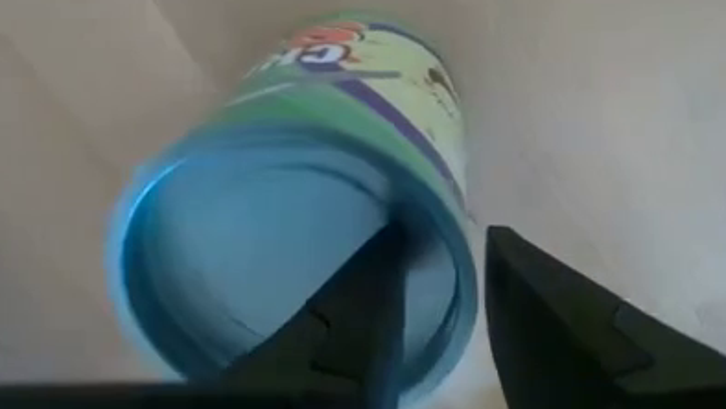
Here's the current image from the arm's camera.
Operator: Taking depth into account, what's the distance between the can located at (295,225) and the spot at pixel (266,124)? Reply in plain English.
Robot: Somewhere around 2.1 centimetres.
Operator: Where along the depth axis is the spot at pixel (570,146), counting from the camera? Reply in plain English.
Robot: Approximately 17.3 centimetres.
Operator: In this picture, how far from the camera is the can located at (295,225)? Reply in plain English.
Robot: About 10.7 centimetres from the camera.
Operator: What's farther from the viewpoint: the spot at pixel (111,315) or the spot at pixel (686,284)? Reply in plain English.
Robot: I think the spot at pixel (111,315).
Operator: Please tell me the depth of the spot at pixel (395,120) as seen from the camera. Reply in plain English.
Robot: 10.3 centimetres or so.
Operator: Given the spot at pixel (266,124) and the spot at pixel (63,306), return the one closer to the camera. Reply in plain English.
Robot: I'd say the spot at pixel (266,124).
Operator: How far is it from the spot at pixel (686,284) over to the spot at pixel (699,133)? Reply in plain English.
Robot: The distance is about 5.3 centimetres.
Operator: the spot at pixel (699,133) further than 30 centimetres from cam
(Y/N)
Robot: N.
